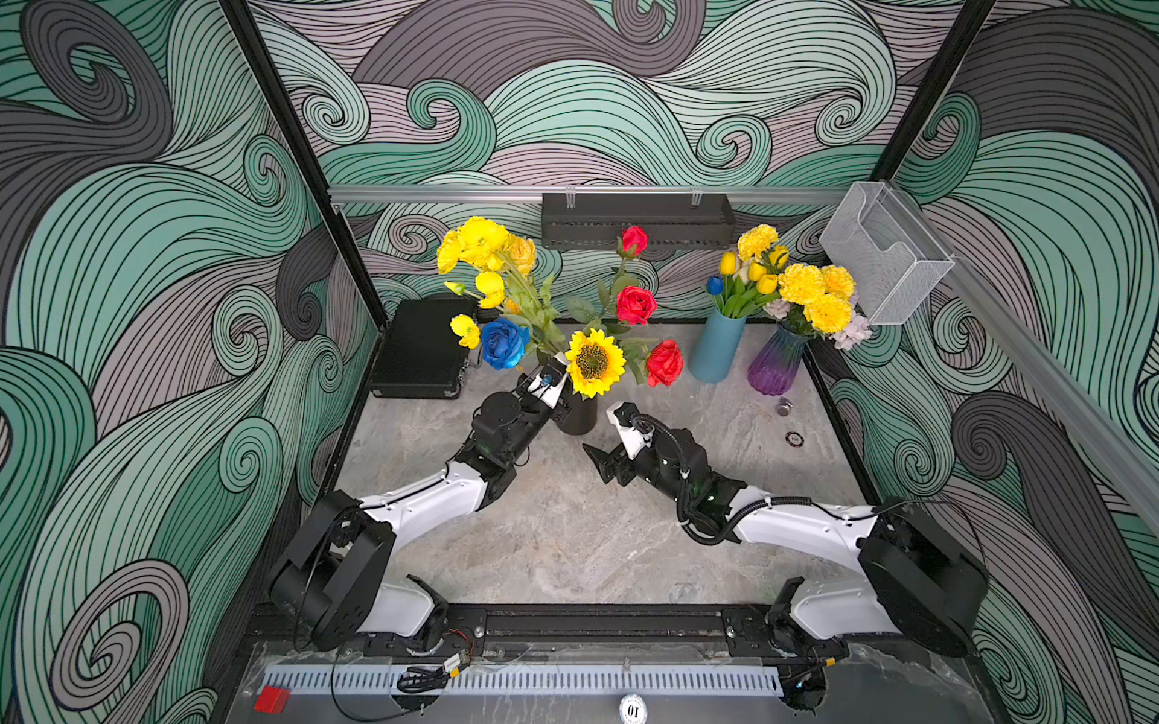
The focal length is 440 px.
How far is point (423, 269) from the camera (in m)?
1.170
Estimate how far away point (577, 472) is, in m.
0.947
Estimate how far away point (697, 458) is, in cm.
61.7
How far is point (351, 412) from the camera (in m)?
1.105
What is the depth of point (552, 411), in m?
0.722
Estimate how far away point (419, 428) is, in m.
1.027
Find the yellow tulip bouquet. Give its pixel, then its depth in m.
(736, 291), 0.891 m
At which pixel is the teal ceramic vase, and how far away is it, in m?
(715, 352), 1.041 m
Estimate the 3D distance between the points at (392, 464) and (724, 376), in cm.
81.2
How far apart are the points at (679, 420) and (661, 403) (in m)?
0.061
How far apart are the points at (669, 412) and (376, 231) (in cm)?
83.2
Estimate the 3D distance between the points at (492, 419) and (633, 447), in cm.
25.1
